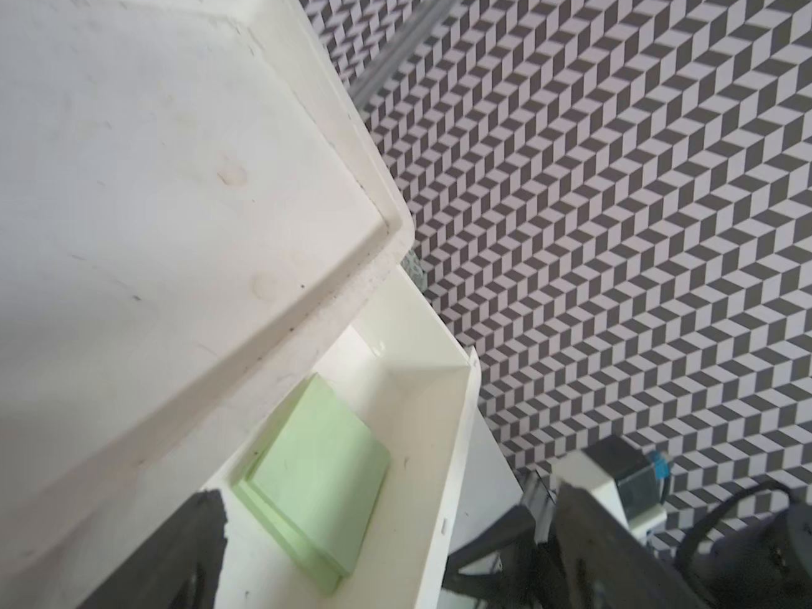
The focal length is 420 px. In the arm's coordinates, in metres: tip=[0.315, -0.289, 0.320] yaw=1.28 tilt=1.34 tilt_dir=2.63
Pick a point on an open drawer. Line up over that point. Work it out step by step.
Open drawer: at (441, 476)
Where the gripper would land: (217, 553)
Offset right in the picture: about 0.132 m
Offset up in the picture: about 0.056 m
Picture right, in the arm's axes = (cos(yaw), sin(yaw)) = (cos(1.28), sin(1.28)) = (0.287, 0.958)
Picture up, in the arm's axes = (-sin(yaw), cos(yaw)) = (-0.958, 0.287)
Move = offset right * picture right + offset up * picture up = 0.132 * (0.287, 0.958) + 0.056 * (-0.958, 0.287) = (-0.016, 0.143) m
New position = tip + move = (0.315, -0.289) + (-0.016, 0.143) = (0.299, -0.146) m
Distance to move = sqrt((-0.016)^2 + 0.143^2) = 0.144 m
Already lined up (within 0.02 m)? 0.144 >= 0.02, so no
